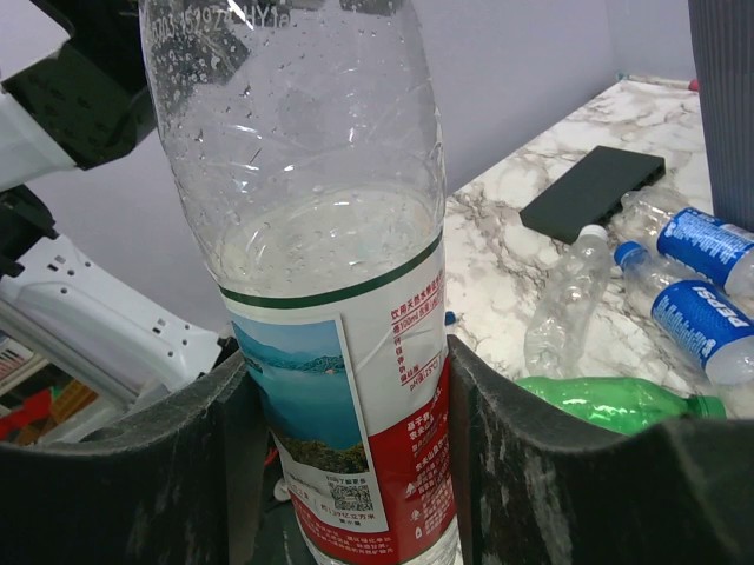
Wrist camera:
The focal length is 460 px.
Prompt: If the two vertical halves of the frame changed places, would the blue cap located at <624, 250> be found to the right of the centre line?
A) yes B) no
Response: B)

Prompt: Want the blue cap located at <624, 250> closer to the image centre? Push it from which side, left or right?
A) right B) left
Response: A)

